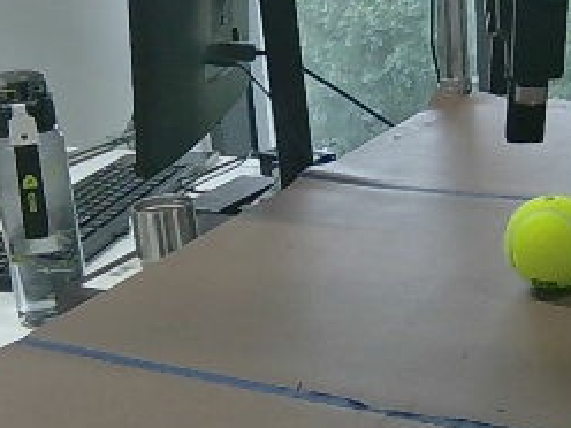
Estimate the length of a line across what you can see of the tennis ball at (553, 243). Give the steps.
Real span ≈ 6.4 cm
Opposite edges: (553, 196), (553, 288)
Span in the image = 288 - 196 = 92 px
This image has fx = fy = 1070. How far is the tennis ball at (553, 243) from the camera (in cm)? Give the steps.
Distance from the camera = focal length * real span / span in the image = 1070 * 6.4 / 92 = 74.4 cm
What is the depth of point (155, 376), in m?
0.675
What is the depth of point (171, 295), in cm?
80.4
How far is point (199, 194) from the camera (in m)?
1.356
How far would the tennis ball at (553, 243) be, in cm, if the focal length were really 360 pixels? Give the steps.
Distance from the camera = focal length * real span / span in the image = 360 * 6.4 / 92 = 25.0 cm
